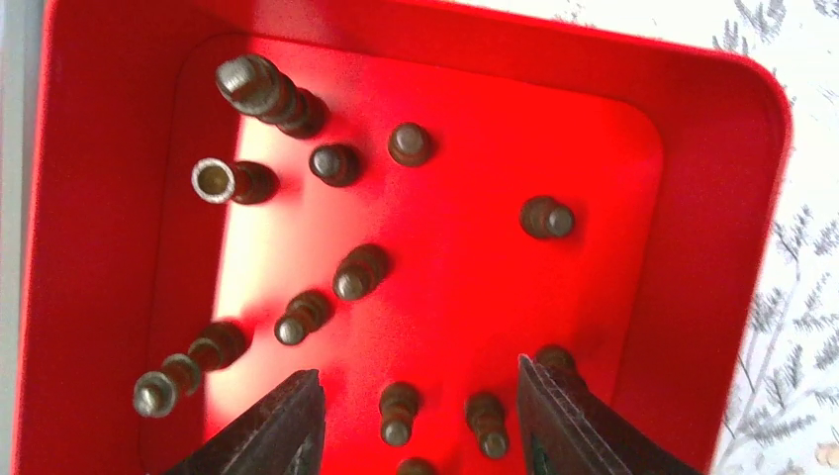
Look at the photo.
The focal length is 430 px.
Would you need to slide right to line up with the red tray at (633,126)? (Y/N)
Y
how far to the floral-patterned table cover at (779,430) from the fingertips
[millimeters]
around 169 mm
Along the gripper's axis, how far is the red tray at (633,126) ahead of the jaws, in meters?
around 0.090 m
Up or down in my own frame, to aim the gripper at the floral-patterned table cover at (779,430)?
down
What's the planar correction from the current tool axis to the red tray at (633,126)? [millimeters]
74 mm to the right, then 43 mm up
